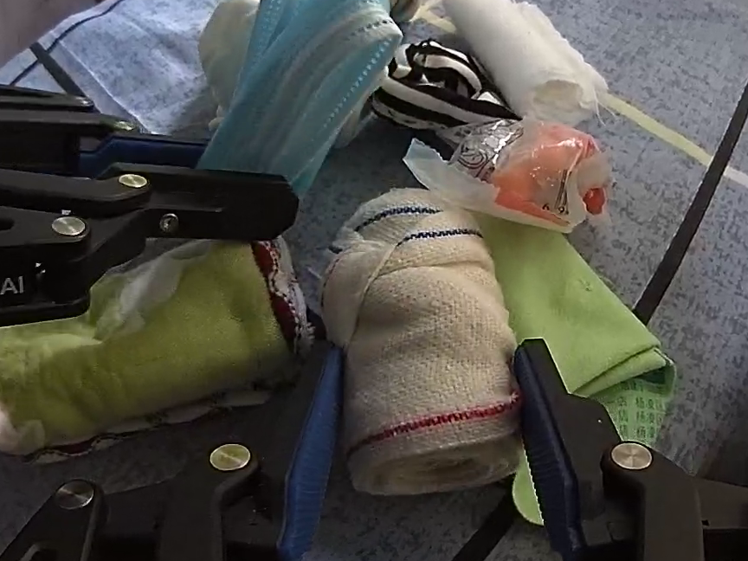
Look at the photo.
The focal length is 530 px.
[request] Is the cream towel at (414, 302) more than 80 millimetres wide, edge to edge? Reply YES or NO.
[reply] NO
